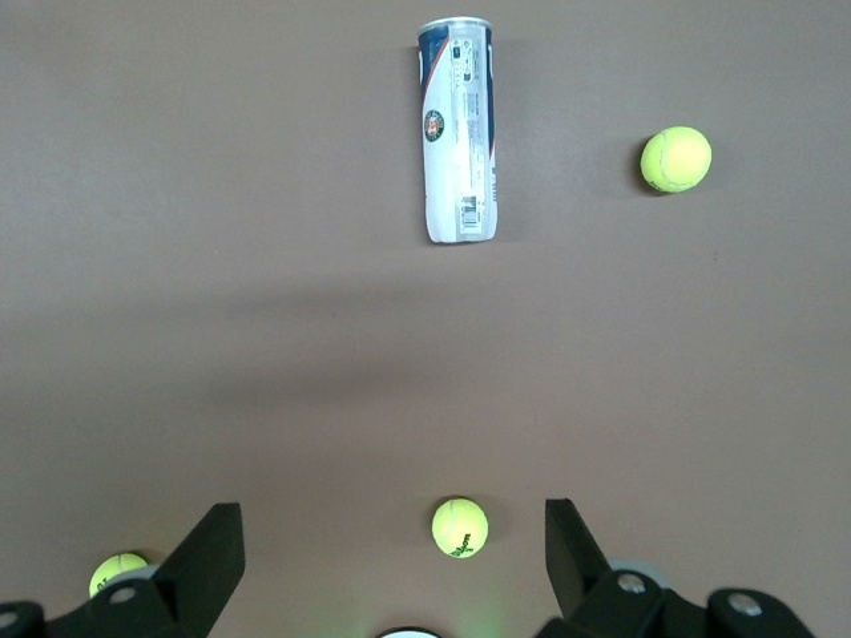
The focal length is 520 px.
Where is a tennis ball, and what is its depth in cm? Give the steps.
Pixel: (678, 153)
Edge pixels: (676, 126), (676, 192)
Span in the image = 192 - 126 = 66 px
Physical span: about 6.5 cm
Depth = focal length * physical span / span in the image = 520 * 6.5 / 66 = 51.2 cm
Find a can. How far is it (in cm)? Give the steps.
Pixel: (456, 49)
Edge pixels: (421, 131), (493, 129)
Span in the image = sqrt((493 - 421)^2 + (131 - 129)^2) = 72 px
Physical span: about 7.2 cm
Depth = focal length * physical span / span in the image = 520 * 7.2 / 72 = 52.0 cm
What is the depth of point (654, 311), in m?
0.605
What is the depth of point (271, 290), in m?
0.610
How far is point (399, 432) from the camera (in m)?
0.646
